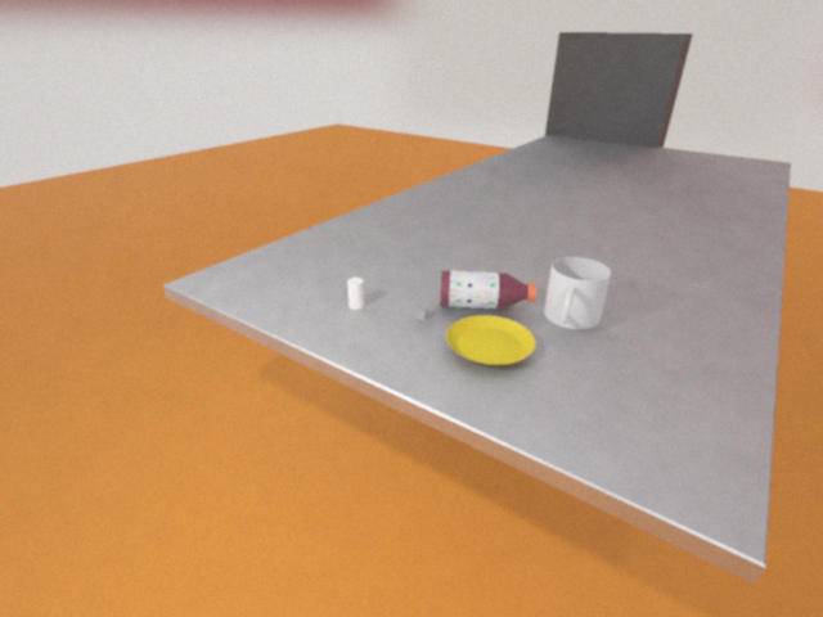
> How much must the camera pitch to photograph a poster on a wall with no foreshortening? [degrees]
30
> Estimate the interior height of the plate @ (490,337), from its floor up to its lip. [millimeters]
12
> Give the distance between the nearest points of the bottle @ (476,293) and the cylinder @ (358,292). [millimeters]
131
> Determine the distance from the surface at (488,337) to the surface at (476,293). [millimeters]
85
